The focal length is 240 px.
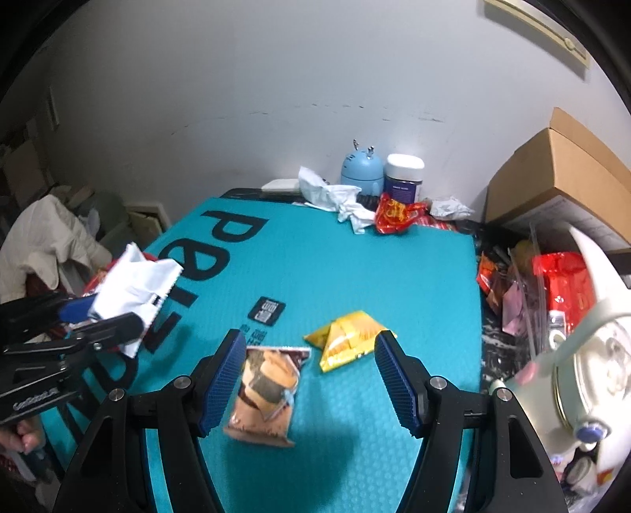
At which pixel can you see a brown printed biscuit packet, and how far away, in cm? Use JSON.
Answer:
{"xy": [264, 395], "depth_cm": 19.7}

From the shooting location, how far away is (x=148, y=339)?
0.881ft

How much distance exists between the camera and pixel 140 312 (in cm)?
13.3

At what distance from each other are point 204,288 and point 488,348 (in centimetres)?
38.9

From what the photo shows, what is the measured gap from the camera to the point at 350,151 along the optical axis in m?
0.443

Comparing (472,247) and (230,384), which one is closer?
(230,384)

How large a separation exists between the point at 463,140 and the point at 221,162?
580 mm

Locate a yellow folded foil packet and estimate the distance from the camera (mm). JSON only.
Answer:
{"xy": [347, 343], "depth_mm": 213}

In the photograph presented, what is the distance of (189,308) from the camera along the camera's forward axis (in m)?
0.306

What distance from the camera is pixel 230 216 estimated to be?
0.467m

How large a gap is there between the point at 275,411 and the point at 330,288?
169 millimetres

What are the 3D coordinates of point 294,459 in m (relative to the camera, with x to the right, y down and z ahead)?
(-0.015, 0.168, 0.166)

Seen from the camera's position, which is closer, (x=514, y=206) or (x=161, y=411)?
(x=161, y=411)

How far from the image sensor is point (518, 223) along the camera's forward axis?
0.925 feet

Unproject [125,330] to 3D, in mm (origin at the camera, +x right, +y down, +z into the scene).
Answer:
(-118, 38, 117)

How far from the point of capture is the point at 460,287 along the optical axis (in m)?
0.277

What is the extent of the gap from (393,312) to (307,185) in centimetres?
28.6

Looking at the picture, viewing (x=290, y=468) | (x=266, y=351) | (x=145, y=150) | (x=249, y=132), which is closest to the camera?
(x=290, y=468)

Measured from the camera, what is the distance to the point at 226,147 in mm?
540
